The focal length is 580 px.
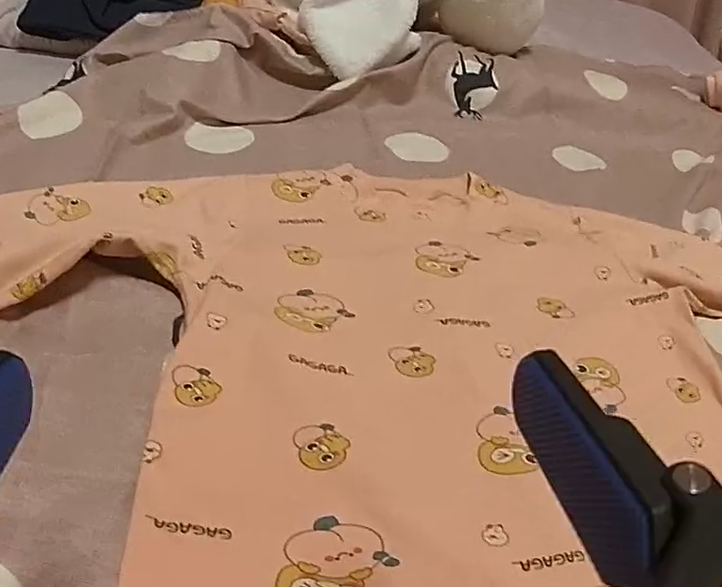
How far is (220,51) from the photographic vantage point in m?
0.56

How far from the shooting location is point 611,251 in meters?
0.42

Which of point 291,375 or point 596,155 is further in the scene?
point 596,155

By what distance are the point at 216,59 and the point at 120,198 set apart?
0.832ft

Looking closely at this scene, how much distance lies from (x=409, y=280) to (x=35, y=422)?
23.2 centimetres

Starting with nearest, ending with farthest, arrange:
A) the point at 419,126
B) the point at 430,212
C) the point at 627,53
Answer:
the point at 430,212 < the point at 419,126 < the point at 627,53

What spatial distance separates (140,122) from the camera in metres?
0.46

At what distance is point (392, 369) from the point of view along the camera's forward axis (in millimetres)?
296

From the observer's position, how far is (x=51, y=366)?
25.4 cm

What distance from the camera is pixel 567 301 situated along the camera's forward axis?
0.36 m

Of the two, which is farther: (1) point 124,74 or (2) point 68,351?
(1) point 124,74

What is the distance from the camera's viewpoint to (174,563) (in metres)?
0.19

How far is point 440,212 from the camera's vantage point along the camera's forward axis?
1.446 ft

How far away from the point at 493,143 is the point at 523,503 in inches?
16.93

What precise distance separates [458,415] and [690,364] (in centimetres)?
17.7

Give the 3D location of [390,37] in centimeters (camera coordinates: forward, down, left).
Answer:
(59.4, -28.1, -3.8)

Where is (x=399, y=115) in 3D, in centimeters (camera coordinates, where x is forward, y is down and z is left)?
(60.4, -19.2, -4.4)

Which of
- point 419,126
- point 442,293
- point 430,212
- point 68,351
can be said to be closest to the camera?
point 68,351

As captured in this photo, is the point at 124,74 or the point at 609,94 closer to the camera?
the point at 124,74

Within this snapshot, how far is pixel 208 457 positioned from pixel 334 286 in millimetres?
147

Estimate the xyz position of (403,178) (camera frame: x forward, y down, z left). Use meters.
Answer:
(0.487, -0.098, -0.037)

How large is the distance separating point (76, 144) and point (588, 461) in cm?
46.7

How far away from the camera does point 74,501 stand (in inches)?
7.96
